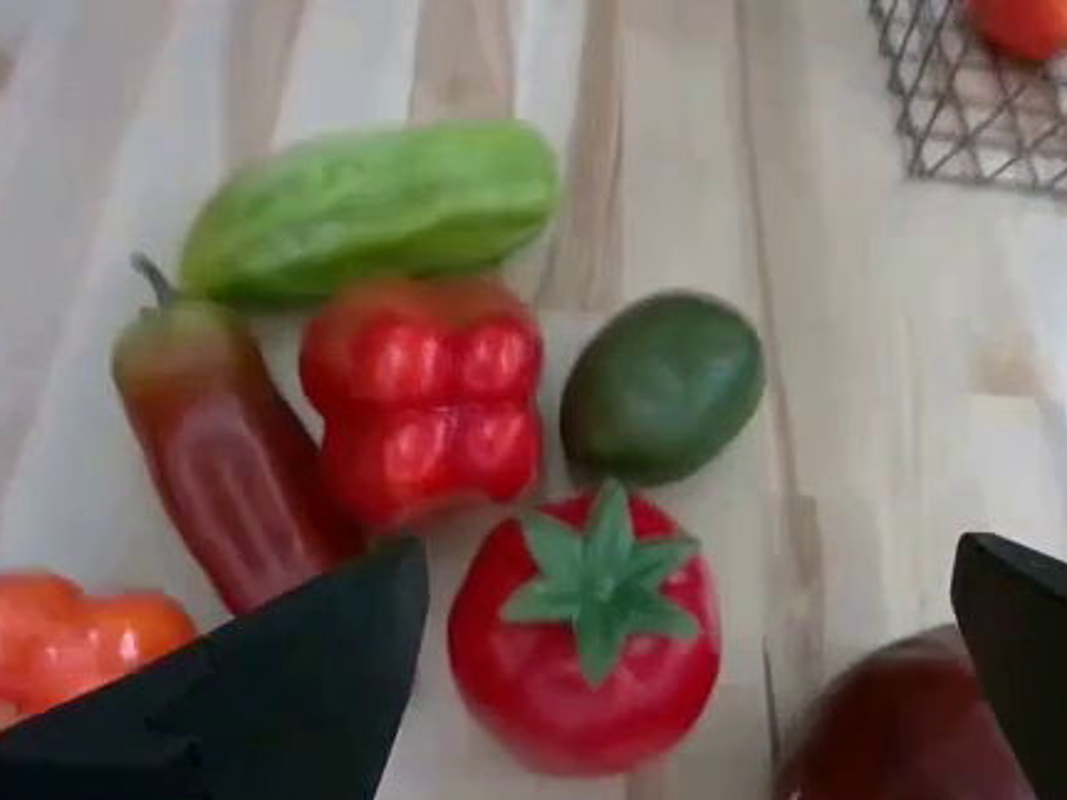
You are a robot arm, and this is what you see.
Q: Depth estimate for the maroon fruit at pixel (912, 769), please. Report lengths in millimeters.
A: Roughly 175 millimeters.
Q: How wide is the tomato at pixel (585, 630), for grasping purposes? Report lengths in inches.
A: Maybe 2.5 inches.
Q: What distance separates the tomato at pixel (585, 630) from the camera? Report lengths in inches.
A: About 6.8 inches from the camera.
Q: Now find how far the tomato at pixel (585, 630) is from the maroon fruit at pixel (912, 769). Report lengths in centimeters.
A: About 7.8 centimeters.
